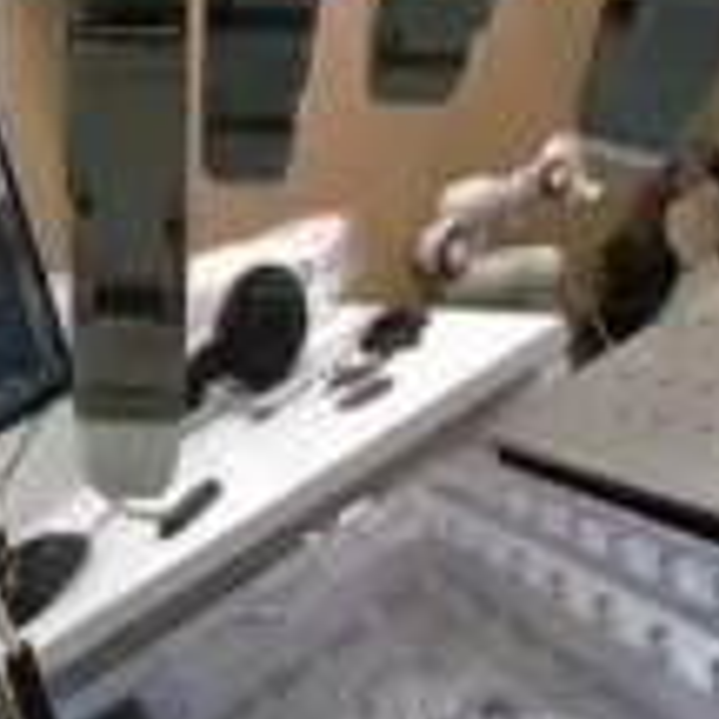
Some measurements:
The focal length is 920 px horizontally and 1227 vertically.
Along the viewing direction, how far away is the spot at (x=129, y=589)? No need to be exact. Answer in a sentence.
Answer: The spot at (x=129, y=589) is at a depth of 678 mm.
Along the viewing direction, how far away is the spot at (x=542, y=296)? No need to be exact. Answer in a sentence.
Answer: The spot at (x=542, y=296) is at a depth of 2816 mm.
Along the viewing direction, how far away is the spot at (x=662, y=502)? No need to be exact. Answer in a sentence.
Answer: The spot at (x=662, y=502) is at a depth of 343 mm.
